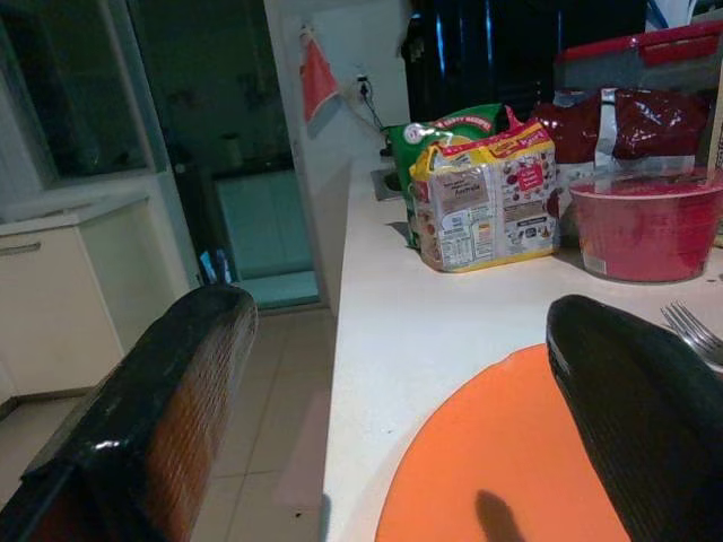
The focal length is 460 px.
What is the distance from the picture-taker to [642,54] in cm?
50.0

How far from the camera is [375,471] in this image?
0.790ft

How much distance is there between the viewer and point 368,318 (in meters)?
0.425

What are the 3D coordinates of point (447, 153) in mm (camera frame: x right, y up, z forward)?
(88, 126, 495)

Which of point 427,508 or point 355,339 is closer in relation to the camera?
point 427,508

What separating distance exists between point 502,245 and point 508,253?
1.2 centimetres

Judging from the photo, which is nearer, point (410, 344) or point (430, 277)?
point (410, 344)

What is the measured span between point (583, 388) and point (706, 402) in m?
0.026

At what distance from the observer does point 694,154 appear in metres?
0.454

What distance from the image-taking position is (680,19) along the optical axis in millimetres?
578

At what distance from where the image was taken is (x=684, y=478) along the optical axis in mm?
61

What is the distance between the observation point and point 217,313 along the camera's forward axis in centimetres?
8.2

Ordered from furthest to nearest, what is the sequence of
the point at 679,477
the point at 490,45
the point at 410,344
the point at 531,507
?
1. the point at 490,45
2. the point at 410,344
3. the point at 531,507
4. the point at 679,477

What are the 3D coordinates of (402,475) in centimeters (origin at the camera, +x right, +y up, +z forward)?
(1.7, -9.5, 21.1)

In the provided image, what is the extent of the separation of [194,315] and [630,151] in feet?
1.648

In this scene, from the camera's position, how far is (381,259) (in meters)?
0.587

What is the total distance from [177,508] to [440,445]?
0.182 m

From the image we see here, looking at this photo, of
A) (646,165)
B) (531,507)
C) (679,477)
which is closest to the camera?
(679,477)

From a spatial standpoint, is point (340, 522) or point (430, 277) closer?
point (340, 522)

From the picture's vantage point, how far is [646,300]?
1.242ft

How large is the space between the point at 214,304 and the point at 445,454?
174 mm

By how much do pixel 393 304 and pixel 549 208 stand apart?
0.648 feet

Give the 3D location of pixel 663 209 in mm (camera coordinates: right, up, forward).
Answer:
(241, 49, 372)
